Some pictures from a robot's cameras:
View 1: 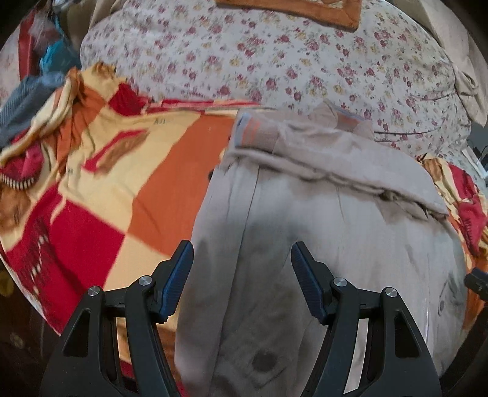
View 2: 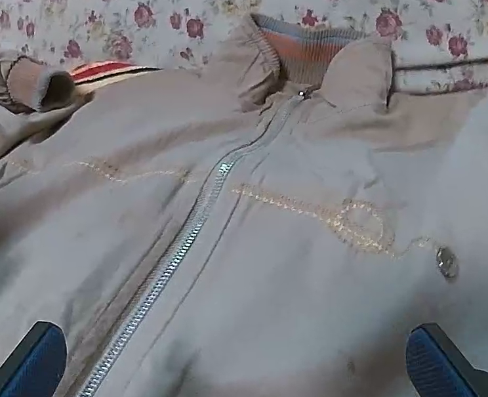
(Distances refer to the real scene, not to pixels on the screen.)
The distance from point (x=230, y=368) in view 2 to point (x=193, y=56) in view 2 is 33.9cm.
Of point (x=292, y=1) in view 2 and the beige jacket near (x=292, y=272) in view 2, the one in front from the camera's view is the beige jacket near (x=292, y=272) in view 2.
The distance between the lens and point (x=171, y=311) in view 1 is 6.8cm.
